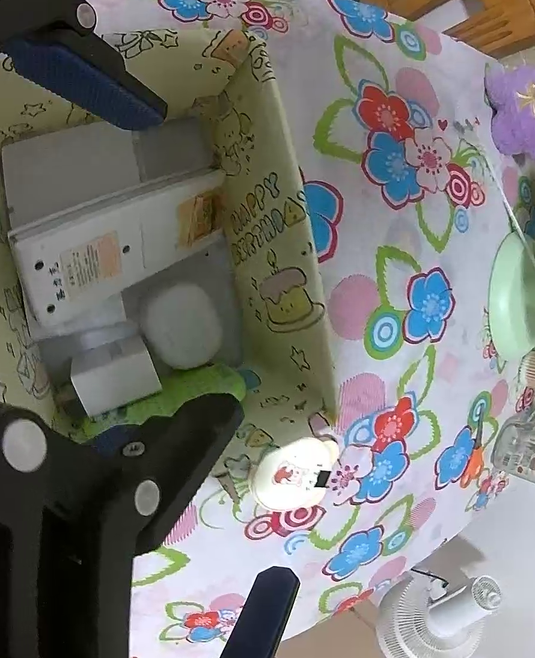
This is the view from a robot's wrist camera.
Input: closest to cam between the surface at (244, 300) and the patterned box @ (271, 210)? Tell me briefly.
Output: the patterned box @ (271, 210)
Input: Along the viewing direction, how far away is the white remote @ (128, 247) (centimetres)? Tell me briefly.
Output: Approximately 16.2 centimetres.
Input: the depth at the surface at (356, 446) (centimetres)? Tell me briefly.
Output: The depth is 32.4 centimetres.
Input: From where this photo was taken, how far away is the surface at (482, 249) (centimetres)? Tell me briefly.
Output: Around 37.2 centimetres.
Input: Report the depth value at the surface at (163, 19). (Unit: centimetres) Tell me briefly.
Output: I'd estimate 18.8 centimetres.
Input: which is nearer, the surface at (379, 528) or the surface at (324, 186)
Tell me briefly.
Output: Looks like the surface at (324, 186).
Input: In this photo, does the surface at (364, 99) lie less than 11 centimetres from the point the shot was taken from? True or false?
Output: false
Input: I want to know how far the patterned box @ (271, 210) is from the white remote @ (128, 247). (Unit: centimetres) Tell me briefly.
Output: 6.9 centimetres
